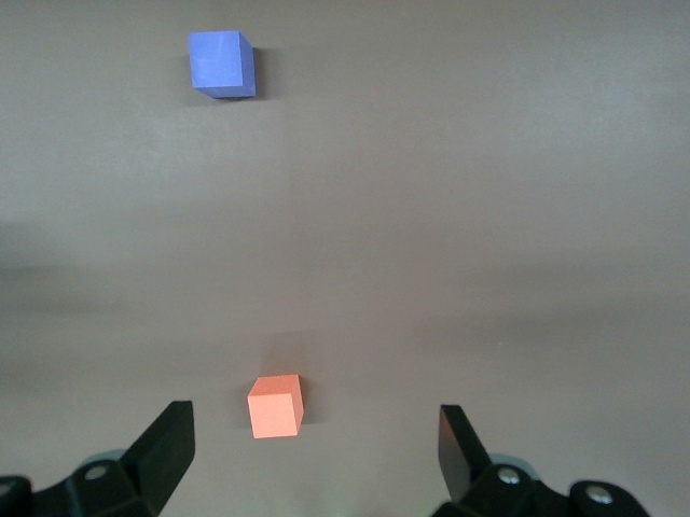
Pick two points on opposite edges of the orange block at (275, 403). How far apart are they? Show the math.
Physical size: about 8.2 cm
Opposite edges: (273, 376), (278, 436)
Apparent size = sqrt((278 - 273)^2 + (436 - 376)^2) = 60 px
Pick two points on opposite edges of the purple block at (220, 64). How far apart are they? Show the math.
Physical size: about 7.6 cm
Opposite edges: (190, 66), (253, 63)
Apparent size = sqrt((253 - 190)^2 + (66 - 63)^2) = 63 px
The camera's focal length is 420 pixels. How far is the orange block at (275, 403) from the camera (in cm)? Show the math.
Distance from the camera = focal length * physical size / apparent size = 420 * 8.2 / 60 = 57.4 cm
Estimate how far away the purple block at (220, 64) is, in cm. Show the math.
Distance from the camera = focal length * physical size / apparent size = 420 * 7.6 / 63 = 50.7 cm
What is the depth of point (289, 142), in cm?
55.0
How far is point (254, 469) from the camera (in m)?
0.65
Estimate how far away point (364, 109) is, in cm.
53.9
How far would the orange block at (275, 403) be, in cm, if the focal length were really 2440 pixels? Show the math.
Distance from the camera = focal length * physical size / apparent size = 2440 * 8.2 / 60 = 333.5 cm
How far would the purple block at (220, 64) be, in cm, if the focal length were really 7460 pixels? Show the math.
Distance from the camera = focal length * physical size / apparent size = 7460 * 7.6 / 63 = 899.9 cm
